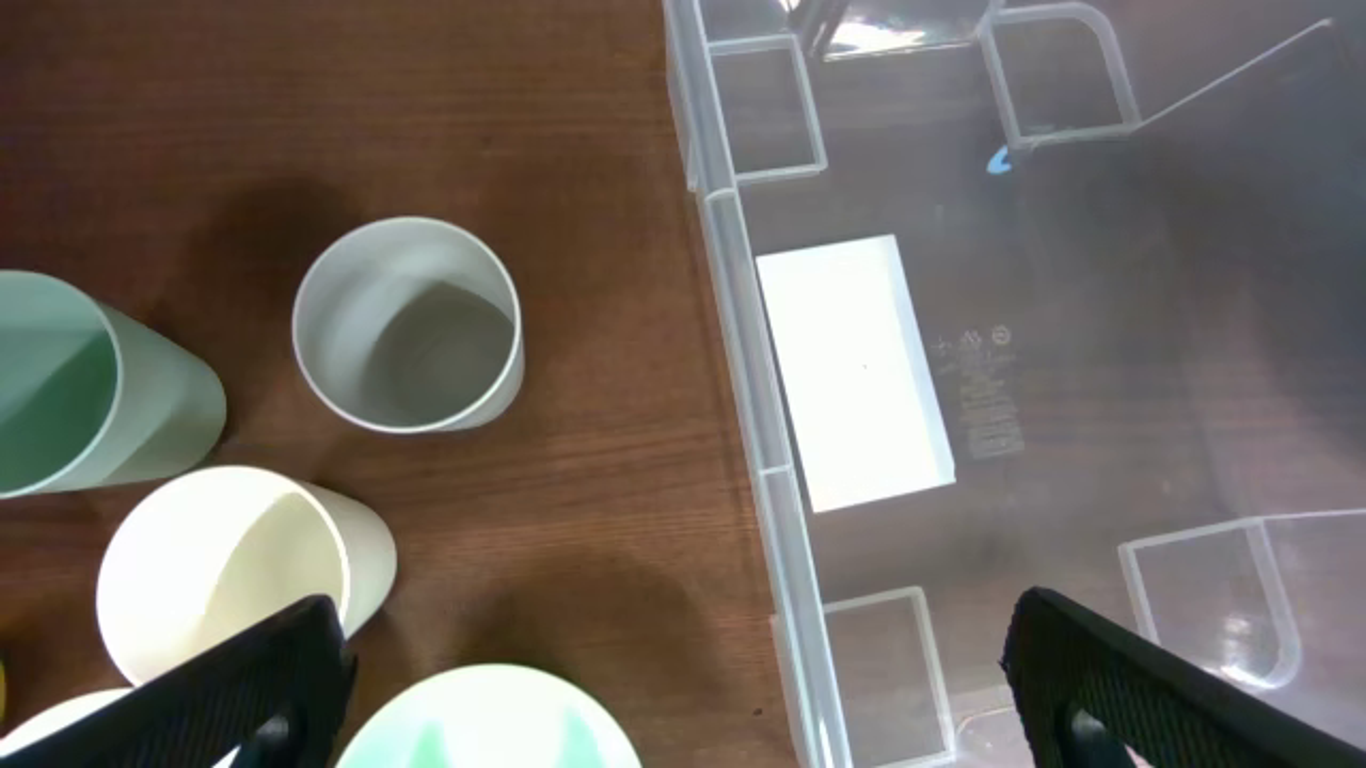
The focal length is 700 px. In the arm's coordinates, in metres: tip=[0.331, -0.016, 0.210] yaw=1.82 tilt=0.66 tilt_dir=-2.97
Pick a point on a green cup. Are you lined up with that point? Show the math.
Green cup: at (124, 393)
Going straight down, the gripper lands at: (651, 556)
Error right in the image ≈ -0.180 m
Error up in the image ≈ 0.055 m
Image right, in the arm's axes = (cos(yaw), sin(yaw)) = (cos(1.82), sin(1.82)) = (-0.247, 0.969)
Image up, in the arm's axes = (-sin(yaw), cos(yaw)) = (-0.969, -0.247)
Move = error right × image right + error up × image up = -0.180 × (-0.247, 0.969) + 0.055 × (-0.969, -0.247) = (-0.009, -0.188) m
New position = tip + move = (0.331, -0.016) + (-0.009, -0.188) = (0.322, -0.204) m
Length of the move = √((-0.009)² + (-0.188)²) = 0.188 m
Lined up (within 0.02 m)? 0.188 ≥ 0.02, so no
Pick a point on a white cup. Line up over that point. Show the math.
White cup: at (406, 306)
Going straight down, the gripper lands at: (651, 556)
Error right in the image ≈ -0.109 m
Error up in the image ≈ 0.106 m
Image right, in the arm's axes = (cos(yaw), sin(yaw)) = (cos(1.82), sin(1.82)) = (-0.247, 0.969)
Image up, in the arm's axes = (-sin(yaw), cos(yaw)) = (-0.969, -0.247)
Move = error right × image right + error up × image up = -0.109 × (-0.247, 0.969) + 0.106 × (-0.969, -0.247) = (-0.076, -0.132) m
New position = tip + move = (0.331, -0.016) + (-0.076, -0.132) = (0.255, -0.148) m
Length of the move = √((-0.076)² + (-0.132)²) = 0.152 m
Lined up before the move (within 0.02 m)? 0.152 ≥ 0.02, so no
